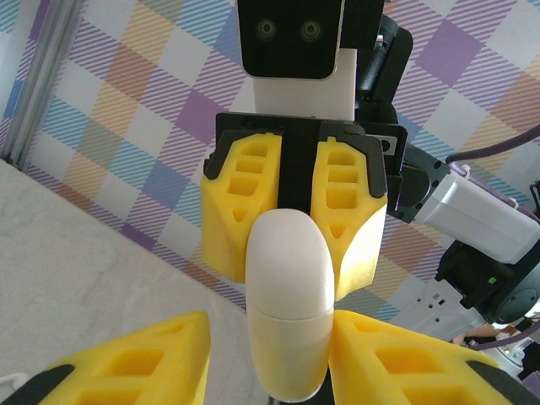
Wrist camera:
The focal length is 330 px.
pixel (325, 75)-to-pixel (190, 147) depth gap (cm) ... 58
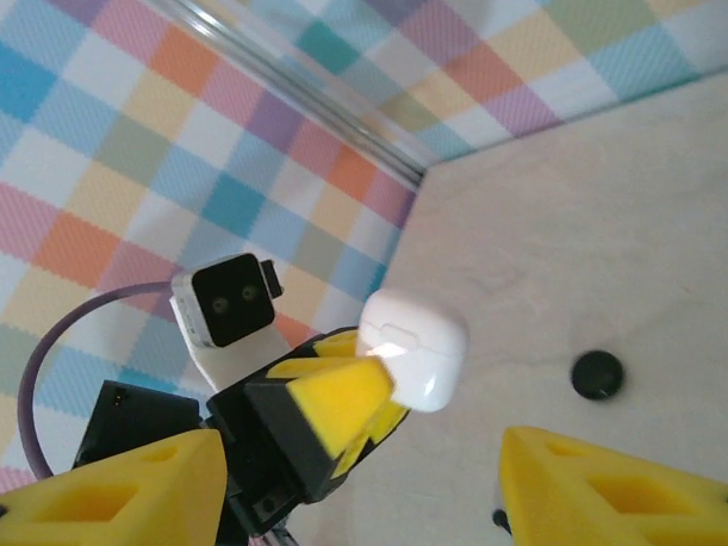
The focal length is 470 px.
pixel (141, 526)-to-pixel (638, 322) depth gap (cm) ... 39
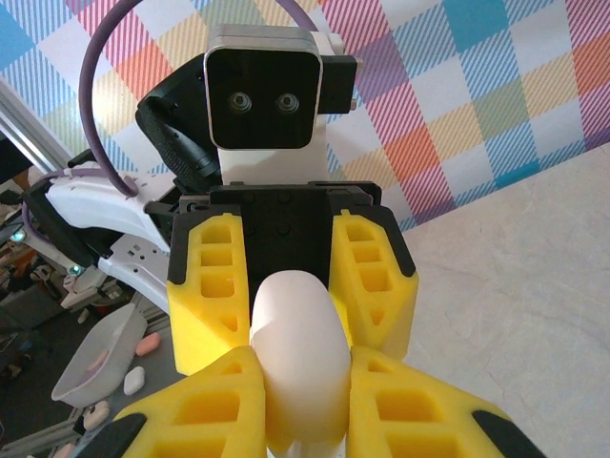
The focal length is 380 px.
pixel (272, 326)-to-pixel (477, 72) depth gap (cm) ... 56
